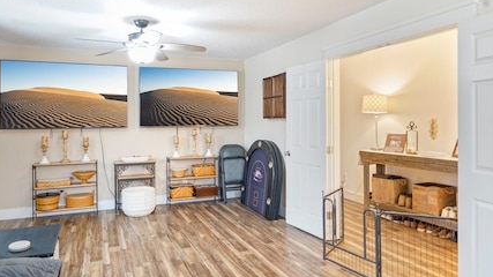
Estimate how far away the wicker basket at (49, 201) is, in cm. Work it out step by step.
Edge pixels: (35, 201), (59, 201)
Real size ≈ 35.0 cm
Size in pixels = 59 - 35 = 24 px
Focal length ≈ 340 px
Distance from the camera = focal length · real size / size in pixels = 340 · 35.0 / 24 = 495.8 cm
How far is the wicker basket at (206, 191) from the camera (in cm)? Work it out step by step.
Edge pixels: (194, 192), (218, 190)
Real size ≈ 41.2 cm
Size in pixels = √((218 - 194)² + (192 - 190)²) = 24 px
Distance from the camera = focal length · real size / size in pixels = 340 · 41.2 / 24 = 583.7 cm
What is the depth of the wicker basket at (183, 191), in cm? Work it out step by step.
Edge pixels: (169, 193), (193, 191)
Real size ≈ 40.4 cm
Size in pixels = √((193 - 169)² + (193 - 191)²) = 24 px
Distance from the camera = focal length · real size / size in pixels = 340 · 40.4 / 24 = 572.3 cm
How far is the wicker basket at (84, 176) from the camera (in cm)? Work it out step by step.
Edge pixels: (72, 174), (96, 173)
Real size ≈ 35.0 cm
Size in pixels = √((96 - 72)² + (174 - 173)²) = 24 px
Distance from the camera = focal length · real size / size in pixels = 340 · 35.0 / 24 = 495.8 cm
